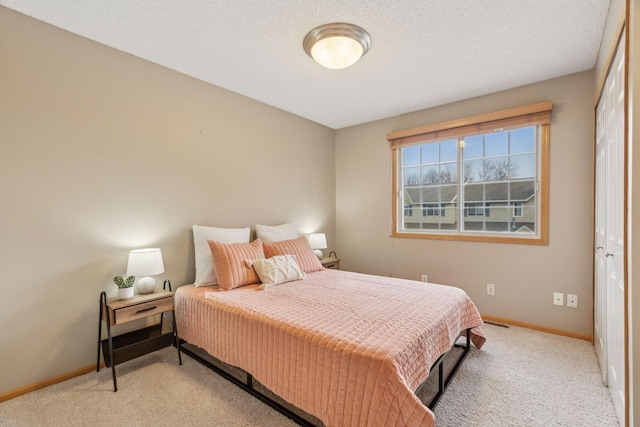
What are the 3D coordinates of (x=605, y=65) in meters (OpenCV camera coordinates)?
(1.91, -0.99, 1.95)

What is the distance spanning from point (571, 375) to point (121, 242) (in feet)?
12.0

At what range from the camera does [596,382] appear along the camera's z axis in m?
2.07

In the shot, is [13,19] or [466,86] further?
[466,86]

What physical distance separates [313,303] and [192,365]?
1.15 metres

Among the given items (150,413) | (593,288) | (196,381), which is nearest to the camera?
(150,413)

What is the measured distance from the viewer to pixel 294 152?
3977mm

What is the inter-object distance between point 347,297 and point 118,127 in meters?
2.33

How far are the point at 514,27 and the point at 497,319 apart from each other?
110 inches

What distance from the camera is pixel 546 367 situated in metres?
2.29

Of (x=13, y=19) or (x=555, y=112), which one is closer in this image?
(x=13, y=19)

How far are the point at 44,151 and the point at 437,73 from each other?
328 cm

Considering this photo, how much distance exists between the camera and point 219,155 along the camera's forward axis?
3.13 metres

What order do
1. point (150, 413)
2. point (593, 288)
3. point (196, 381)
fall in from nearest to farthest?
1. point (150, 413)
2. point (196, 381)
3. point (593, 288)

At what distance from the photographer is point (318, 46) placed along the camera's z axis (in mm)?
2189

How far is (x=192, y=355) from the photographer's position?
8.17ft

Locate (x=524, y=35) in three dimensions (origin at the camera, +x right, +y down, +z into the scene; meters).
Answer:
(1.53, -1.34, 2.20)

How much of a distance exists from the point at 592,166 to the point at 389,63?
2102 millimetres

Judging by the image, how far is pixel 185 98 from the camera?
9.33ft

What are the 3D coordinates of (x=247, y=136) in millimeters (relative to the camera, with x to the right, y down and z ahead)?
(-843, -895, 3402)

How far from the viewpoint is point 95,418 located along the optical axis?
177cm

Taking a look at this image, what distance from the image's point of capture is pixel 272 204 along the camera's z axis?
3.69 metres

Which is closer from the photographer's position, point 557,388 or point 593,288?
point 557,388
